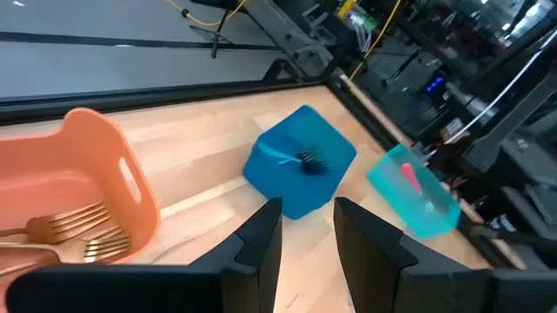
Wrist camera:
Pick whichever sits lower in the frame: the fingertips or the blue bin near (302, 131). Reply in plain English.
In the frame, the fingertips appear lower than the blue bin near (302, 131).
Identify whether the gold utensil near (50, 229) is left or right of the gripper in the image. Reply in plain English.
To reach the gold utensil near (50, 229), the hand has to go left.
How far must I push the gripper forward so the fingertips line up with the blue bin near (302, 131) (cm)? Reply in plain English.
For the fingertips to be even with the blue bin near (302, 131), the arm must advance 41.6 cm.
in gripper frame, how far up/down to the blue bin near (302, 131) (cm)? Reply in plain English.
In the gripper's own frame, the vertical correction needed to align with the blue bin near (302, 131) is 7.6 cm down.
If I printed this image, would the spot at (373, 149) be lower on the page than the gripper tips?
No.
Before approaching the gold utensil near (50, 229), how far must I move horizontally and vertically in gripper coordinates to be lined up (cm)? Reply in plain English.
Aligning the claw with the gold utensil near (50, 229) in gripper coordinates takes 20.7 cm left and 8.2 cm down.
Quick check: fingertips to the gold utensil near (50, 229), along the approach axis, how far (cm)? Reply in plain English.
For the fingertips to be even with the gold utensil near (50, 229), the arm must advance 10.6 cm.
